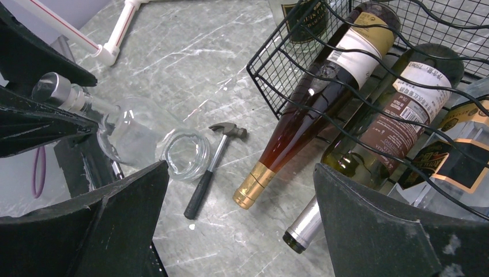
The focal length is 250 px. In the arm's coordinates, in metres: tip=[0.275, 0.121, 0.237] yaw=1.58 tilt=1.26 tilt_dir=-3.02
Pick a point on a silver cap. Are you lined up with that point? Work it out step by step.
Silver cap: pixel (51, 90)
Spot straight below the gripper: (299, 207)
Offset right in the picture ≈ -0.178 m
Offset up in the picture ≈ 0.083 m
Picture right, in the arm's axes = (cos(yaw), sin(yaw)) = (cos(1.58), sin(1.58)) = (-0.009, 1.000)
Picture up, in the arm's axes = (-sin(yaw), cos(yaw)) = (-1.000, -0.009)
Move = offset right × picture right + offset up × picture up = -0.178 × (-0.009, 1.000) + 0.083 × (-1.000, -0.009) = (-0.081, -0.179) m
Target = tip + move = (0.275, 0.121) + (-0.081, -0.179) = (0.194, -0.058) m
Distance to move = √((-0.081)² + (-0.179)²) = 0.196 m
Lined up (within 0.02 m)? 0.196 ≥ 0.02, so no
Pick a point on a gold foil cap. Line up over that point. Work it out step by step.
Gold foil cap: pixel (260, 176)
Spot straight below the gripper: (299, 207)
Offset right in the picture ≈ -0.041 m
Offset up in the picture ≈ 0.035 m
Picture right, in the arm's axes = (cos(yaw), sin(yaw)) = (cos(1.58), sin(1.58)) = (-0.009, 1.000)
Picture up, in the arm's axes = (-sin(yaw), cos(yaw)) = (-1.000, -0.009)
Move = offset right × picture right + offset up × picture up = -0.041 × (-0.009, 1.000) + 0.035 × (-1.000, -0.009) = (-0.035, -0.041) m
Target = tip + move = (0.275, 0.121) + (-0.035, -0.041) = (0.240, 0.080) m
Distance to move = √((-0.035)² + (-0.041)²) = 0.054 m
Lined up before moving (within 0.02 m)? 0.054 ≥ 0.02, so no
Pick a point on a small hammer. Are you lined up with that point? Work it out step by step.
Small hammer: pixel (231, 131)
Spot straight below the gripper: (299, 207)
Offset right in the picture ≈ -0.100 m
Offset up in the picture ≈ 0.122 m
Picture right, in the arm's axes = (cos(yaw), sin(yaw)) = (cos(1.58), sin(1.58)) = (-0.009, 1.000)
Picture up, in the arm's axes = (-sin(yaw), cos(yaw)) = (-1.000, -0.009)
Move = offset right × picture right + offset up × picture up = -0.100 × (-0.009, 1.000) + 0.122 × (-1.000, -0.009) = (-0.121, -0.101) m
Target = tip + move = (0.275, 0.121) + (-0.121, -0.101) = (0.154, 0.020) m
Distance to move = √((-0.121)² + (-0.101)²) = 0.158 m
Lined up (within 0.02 m)? 0.158 ≥ 0.02, so no
